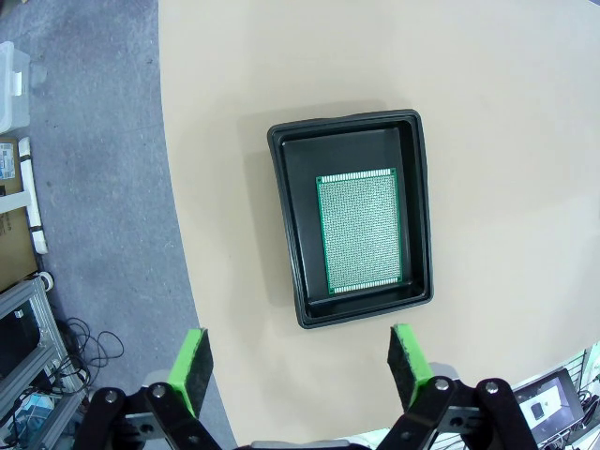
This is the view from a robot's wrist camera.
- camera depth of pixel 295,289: 304 mm
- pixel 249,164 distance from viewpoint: 305 mm
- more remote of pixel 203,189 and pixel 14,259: Pixel 14,259
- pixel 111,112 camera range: 1049 mm
